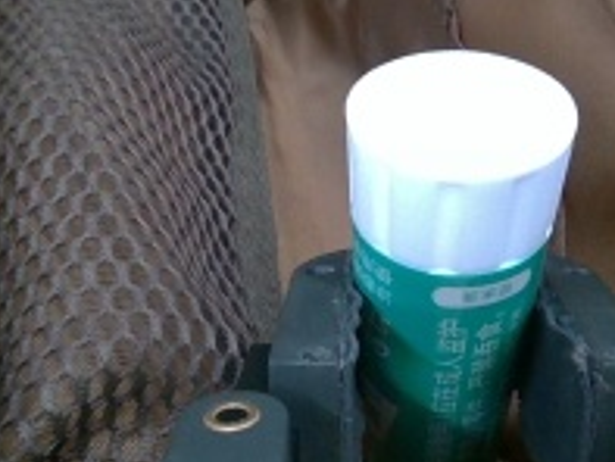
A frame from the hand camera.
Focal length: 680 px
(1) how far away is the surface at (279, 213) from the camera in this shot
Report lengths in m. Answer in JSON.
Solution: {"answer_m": 0.191}
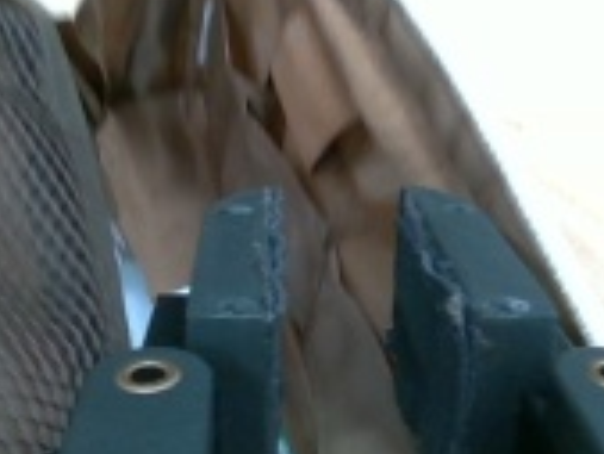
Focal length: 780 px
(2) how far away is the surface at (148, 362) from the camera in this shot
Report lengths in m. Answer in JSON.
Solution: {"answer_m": 0.073}
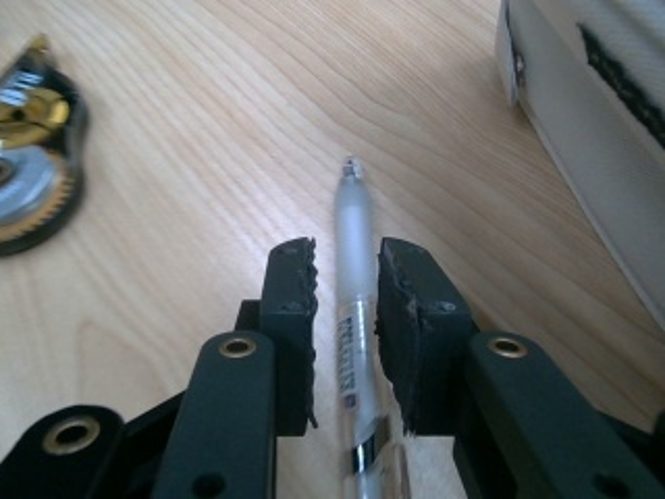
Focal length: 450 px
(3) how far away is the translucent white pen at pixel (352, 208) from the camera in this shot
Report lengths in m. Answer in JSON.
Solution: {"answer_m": 0.132}
